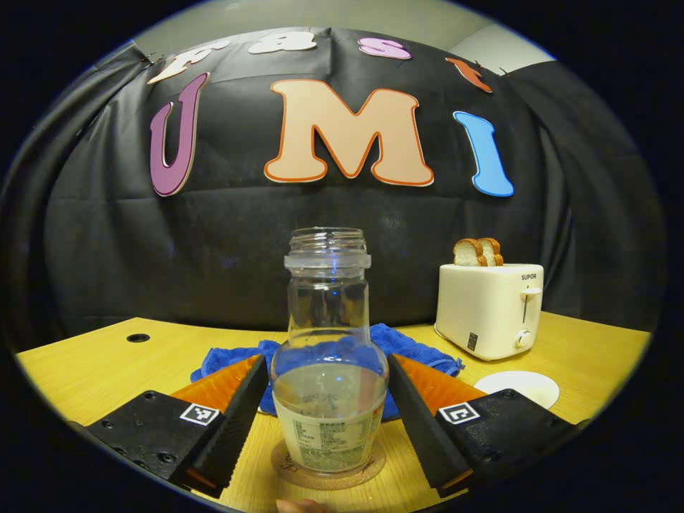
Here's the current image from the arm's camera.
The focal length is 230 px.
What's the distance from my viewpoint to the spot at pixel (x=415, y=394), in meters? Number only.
0.09
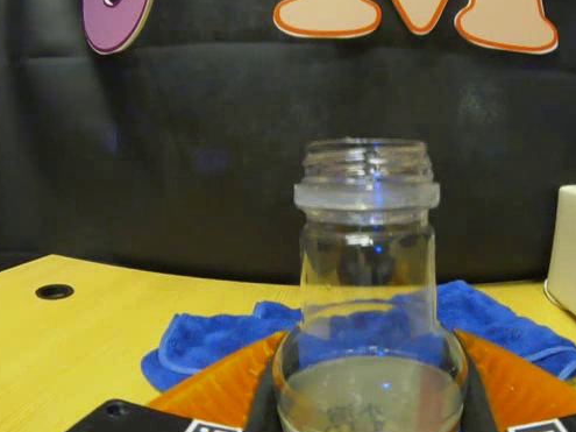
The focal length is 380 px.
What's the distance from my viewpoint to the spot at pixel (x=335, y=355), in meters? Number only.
0.10
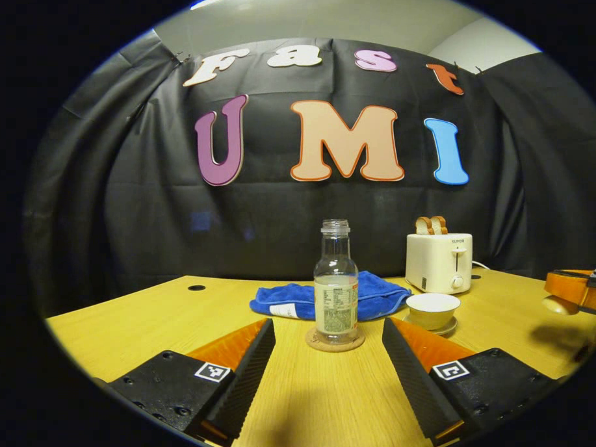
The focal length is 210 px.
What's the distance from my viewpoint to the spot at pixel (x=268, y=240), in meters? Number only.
0.62
